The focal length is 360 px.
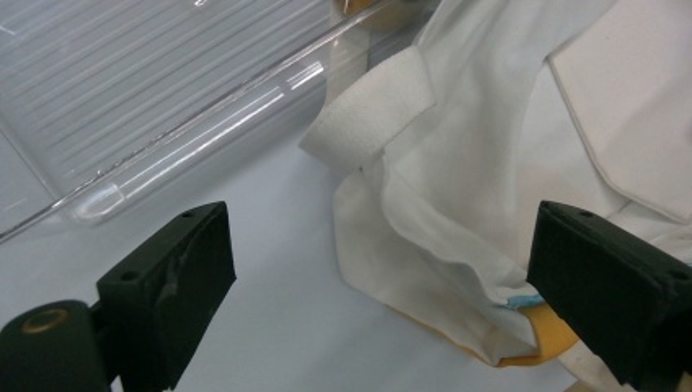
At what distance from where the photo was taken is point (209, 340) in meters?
0.212

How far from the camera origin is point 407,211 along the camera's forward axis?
17.7 cm

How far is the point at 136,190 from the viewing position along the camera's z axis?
20.2 cm

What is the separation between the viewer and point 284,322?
0.712ft

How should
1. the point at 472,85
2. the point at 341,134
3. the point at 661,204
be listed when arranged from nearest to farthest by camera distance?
1. the point at 341,134
2. the point at 472,85
3. the point at 661,204

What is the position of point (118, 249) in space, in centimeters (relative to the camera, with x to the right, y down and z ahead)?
(-13.1, 3.0, 20.3)

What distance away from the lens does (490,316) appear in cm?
16.8

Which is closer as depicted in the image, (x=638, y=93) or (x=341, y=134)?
(x=341, y=134)

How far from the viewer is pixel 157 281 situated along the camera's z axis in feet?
0.212

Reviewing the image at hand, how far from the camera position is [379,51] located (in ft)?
0.693

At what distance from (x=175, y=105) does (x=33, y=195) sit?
0.303ft

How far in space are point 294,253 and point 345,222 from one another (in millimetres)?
38

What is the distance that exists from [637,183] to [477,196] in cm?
13.6

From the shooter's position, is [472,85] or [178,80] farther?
[178,80]

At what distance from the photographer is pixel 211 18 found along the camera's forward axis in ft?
0.661

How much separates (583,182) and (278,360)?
229 mm

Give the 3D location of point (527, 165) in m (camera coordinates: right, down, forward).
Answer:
(0.119, -0.020, 0.231)

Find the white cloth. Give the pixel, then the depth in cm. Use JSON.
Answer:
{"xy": [457, 203], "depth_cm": 18.2}
